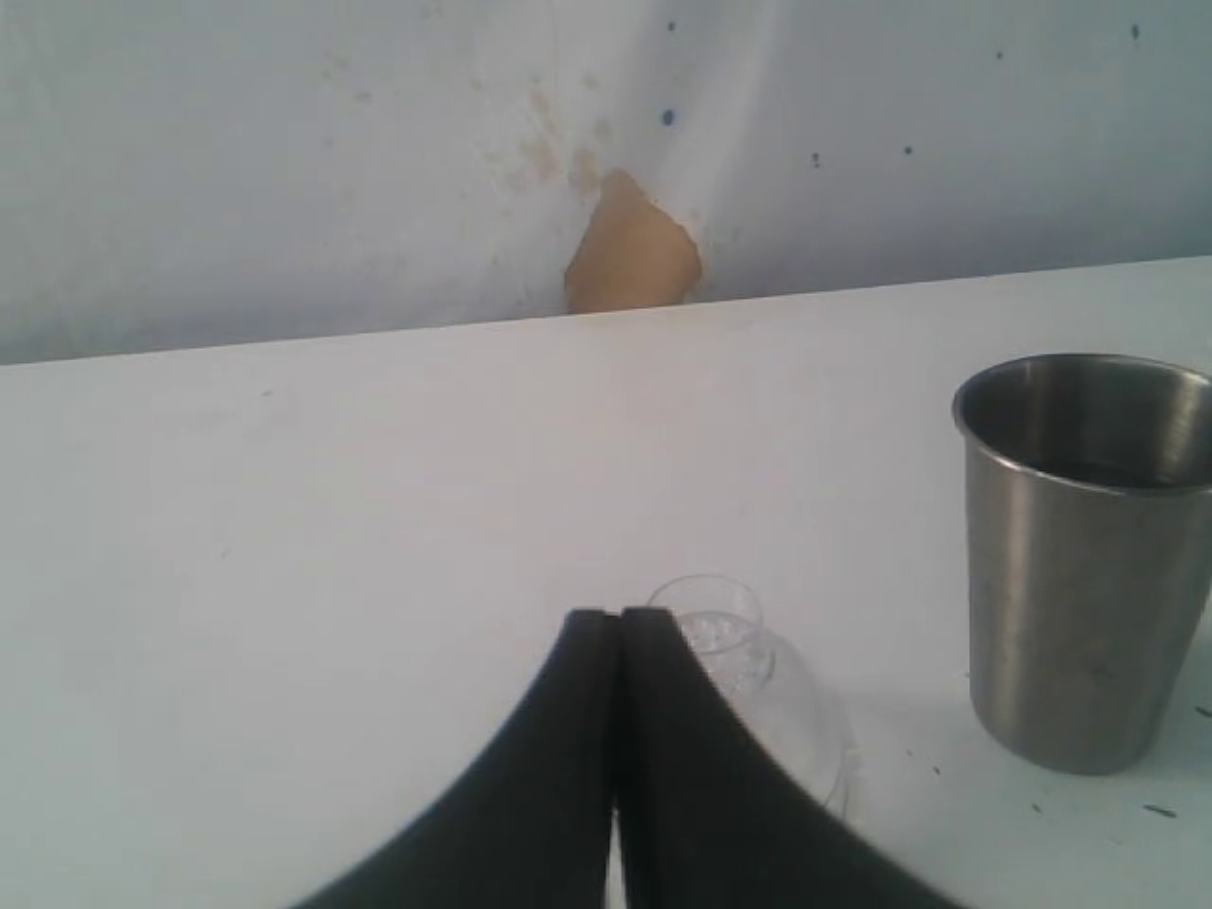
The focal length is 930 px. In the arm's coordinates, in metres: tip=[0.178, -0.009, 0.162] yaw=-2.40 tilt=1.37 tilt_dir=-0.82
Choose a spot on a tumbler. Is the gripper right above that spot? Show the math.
Tumbler: pixel (1089, 569)
Going straight down, the gripper lands: below the image
Gap right in the image ≈ 0.134 m
Gap up in the image ≈ 0.124 m
Image right, in the arm's axes = (cos(yaw), sin(yaw)) = (cos(-2.40), sin(-2.40)) = (-0.737, -0.675)
Image up, in the arm's axes = (-sin(yaw), cos(yaw)) = (0.675, -0.737)
Move = gap right × image right + gap up × image up = 0.134 × (-0.737, -0.675) + 0.124 × (0.675, -0.737) = (-0.015, -0.182) m
Goal = tip + move = (0.178, -0.009) + (-0.015, -0.182) = (0.163, -0.191) m
Distance to move = √((-0.015)² + (-0.182)²) = 0.183 m
Lined up (within 0.02 m)? 0.183 ≥ 0.02, so no
